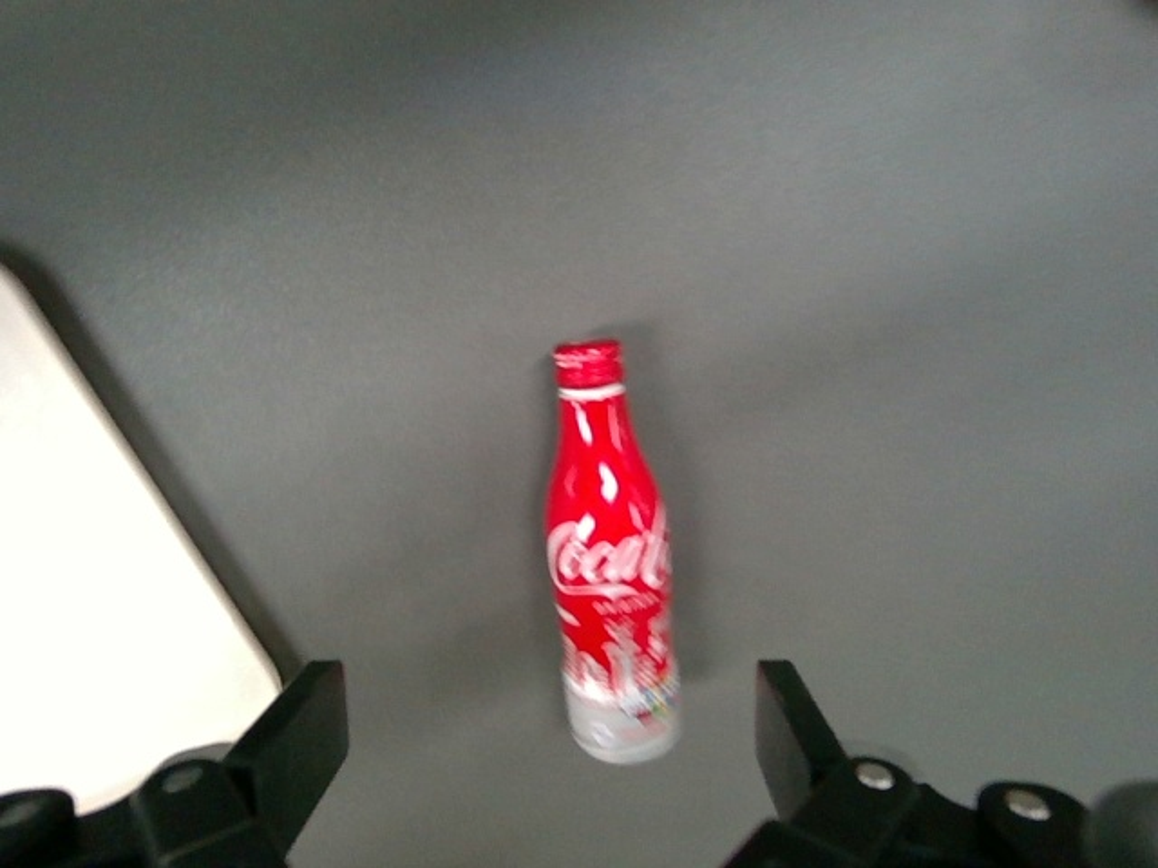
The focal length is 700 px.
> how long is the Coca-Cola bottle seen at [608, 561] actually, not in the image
181 mm
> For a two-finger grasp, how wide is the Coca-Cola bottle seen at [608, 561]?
50 mm
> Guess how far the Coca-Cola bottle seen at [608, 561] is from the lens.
277 mm
